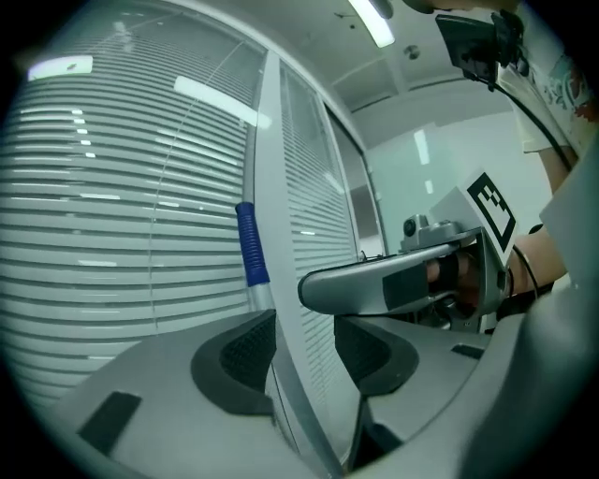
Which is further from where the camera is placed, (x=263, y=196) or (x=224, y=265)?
(x=263, y=196)

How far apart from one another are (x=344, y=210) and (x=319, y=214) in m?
0.220

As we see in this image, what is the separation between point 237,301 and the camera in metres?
0.226

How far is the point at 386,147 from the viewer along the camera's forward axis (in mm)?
1320

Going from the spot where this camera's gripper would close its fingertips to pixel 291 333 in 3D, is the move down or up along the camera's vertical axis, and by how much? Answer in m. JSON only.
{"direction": "down", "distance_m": 0.159}

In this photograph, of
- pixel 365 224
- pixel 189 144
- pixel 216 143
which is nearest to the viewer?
pixel 189 144

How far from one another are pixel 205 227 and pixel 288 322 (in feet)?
0.835

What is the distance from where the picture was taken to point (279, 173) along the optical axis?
35.6 cm

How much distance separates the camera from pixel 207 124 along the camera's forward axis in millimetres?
226

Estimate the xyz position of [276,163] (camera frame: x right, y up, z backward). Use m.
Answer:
(-0.071, 0.208, -0.355)

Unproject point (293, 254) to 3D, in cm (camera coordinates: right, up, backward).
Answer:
(-2.2, -3.8, -33.9)

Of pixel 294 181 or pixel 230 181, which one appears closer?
pixel 230 181

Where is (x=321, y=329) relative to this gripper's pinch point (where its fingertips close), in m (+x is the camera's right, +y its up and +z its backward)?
(0.045, -0.205, -0.252)

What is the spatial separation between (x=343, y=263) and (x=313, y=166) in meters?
0.386

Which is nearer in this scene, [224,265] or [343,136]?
[224,265]

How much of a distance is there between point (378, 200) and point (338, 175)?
100.8 cm

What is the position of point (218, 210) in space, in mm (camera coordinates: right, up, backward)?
(-153, 54, -233)

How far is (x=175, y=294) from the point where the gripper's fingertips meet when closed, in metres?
0.202

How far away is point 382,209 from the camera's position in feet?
4.582

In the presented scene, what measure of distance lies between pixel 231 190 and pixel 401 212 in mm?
1534

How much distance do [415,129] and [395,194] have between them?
79.7 cm

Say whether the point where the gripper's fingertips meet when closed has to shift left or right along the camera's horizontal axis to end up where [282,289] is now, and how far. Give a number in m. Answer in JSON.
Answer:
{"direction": "left", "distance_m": 0.052}

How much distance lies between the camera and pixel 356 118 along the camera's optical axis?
1.936 m

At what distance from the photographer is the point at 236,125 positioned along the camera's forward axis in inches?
11.13

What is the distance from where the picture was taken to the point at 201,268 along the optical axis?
19.6 cm

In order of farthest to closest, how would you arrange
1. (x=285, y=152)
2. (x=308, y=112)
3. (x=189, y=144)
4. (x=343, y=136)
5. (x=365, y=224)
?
(x=365, y=224)
(x=343, y=136)
(x=308, y=112)
(x=285, y=152)
(x=189, y=144)

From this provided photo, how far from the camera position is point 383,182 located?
1376mm
